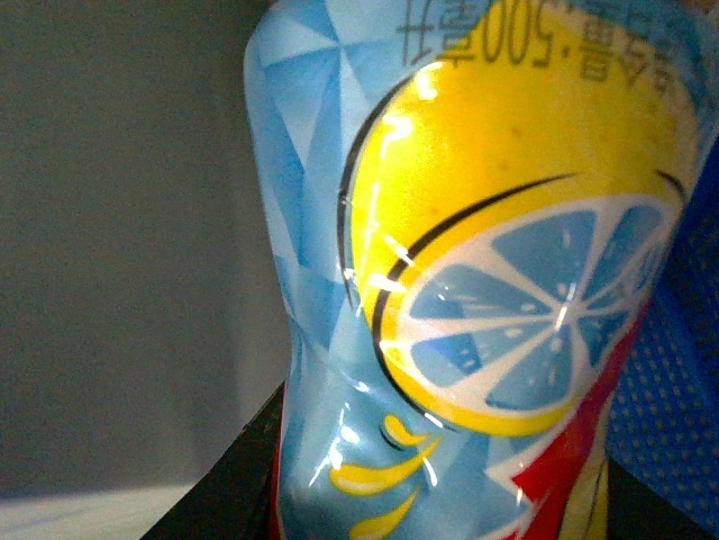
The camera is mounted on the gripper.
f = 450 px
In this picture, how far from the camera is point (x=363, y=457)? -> About 2.6 inches.
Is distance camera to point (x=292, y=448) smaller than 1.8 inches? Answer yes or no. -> No.
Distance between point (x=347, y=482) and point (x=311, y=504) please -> About 0.3 inches.
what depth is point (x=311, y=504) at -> About 2.6 inches.
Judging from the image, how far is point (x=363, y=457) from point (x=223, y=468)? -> About 0.9 inches.
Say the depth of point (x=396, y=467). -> About 2.6 inches.
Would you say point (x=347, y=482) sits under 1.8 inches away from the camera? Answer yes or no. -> No.
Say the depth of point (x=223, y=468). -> About 2.8 inches.
